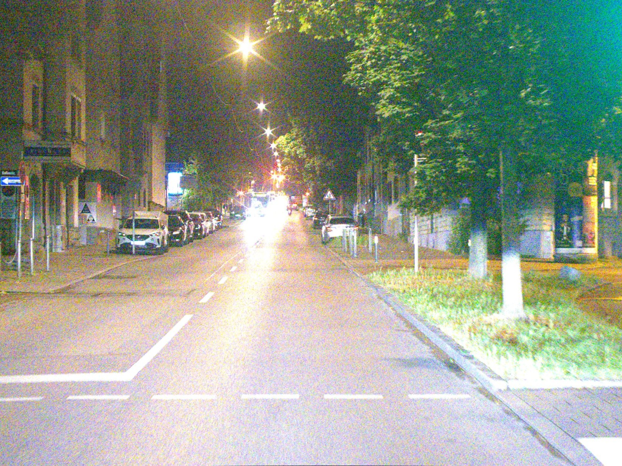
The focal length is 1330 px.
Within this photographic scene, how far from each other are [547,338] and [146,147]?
63955 mm

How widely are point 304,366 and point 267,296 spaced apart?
37.4 ft

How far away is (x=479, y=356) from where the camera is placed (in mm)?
13094

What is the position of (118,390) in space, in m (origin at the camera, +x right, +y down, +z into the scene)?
(-1.64, 1.33, 11.36)

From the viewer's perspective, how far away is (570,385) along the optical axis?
10824mm

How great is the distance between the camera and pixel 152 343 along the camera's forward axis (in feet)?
52.2

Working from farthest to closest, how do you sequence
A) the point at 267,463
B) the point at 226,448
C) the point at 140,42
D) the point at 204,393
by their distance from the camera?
the point at 140,42 > the point at 204,393 > the point at 226,448 > the point at 267,463

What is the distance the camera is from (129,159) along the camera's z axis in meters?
70.0

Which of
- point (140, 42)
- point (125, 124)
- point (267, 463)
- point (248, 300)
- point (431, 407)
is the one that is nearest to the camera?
point (267, 463)

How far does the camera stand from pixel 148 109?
77172mm

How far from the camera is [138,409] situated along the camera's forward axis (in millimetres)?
10306

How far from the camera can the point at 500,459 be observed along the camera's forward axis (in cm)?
828

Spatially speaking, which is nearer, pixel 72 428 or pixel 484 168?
pixel 72 428

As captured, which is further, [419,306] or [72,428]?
[419,306]

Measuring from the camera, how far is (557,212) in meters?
49.5

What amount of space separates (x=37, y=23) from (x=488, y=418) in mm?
30996

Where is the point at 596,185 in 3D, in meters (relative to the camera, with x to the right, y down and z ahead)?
(9.42, -1.54, 43.82)

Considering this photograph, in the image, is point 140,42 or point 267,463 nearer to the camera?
point 267,463

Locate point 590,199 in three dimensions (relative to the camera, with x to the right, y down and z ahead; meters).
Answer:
(9.20, -1.12, 43.84)

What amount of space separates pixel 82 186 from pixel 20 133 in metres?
10.7

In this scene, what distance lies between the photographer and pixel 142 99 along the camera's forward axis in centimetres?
7466

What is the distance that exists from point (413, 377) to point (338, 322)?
6.28 m

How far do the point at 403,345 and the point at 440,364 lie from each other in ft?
6.50
